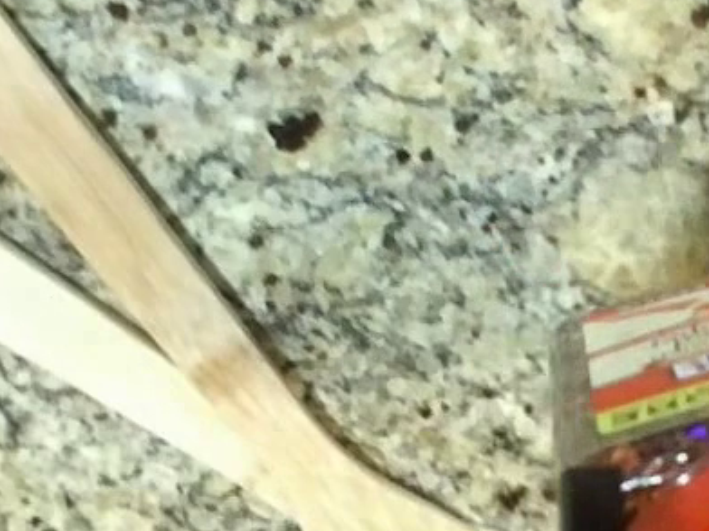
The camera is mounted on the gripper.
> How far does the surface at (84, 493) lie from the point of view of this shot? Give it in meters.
About 0.402 meters
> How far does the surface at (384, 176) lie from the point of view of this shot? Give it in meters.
About 0.376 meters
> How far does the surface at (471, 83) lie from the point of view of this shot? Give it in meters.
About 0.369 meters
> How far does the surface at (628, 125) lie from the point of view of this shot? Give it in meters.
About 0.369 meters
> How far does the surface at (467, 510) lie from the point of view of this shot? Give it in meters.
About 0.398 meters
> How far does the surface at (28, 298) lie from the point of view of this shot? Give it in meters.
About 0.378 meters
